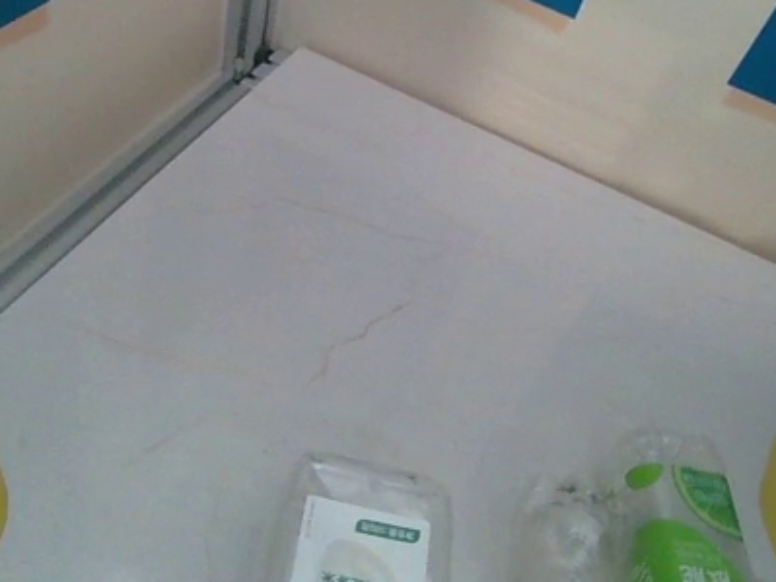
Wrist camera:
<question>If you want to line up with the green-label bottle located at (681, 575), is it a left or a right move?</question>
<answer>right</answer>
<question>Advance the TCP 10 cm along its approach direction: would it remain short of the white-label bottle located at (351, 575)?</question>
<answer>yes</answer>
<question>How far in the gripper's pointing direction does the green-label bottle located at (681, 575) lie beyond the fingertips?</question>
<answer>~7.1 in</answer>
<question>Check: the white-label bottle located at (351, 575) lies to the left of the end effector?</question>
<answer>yes</answer>
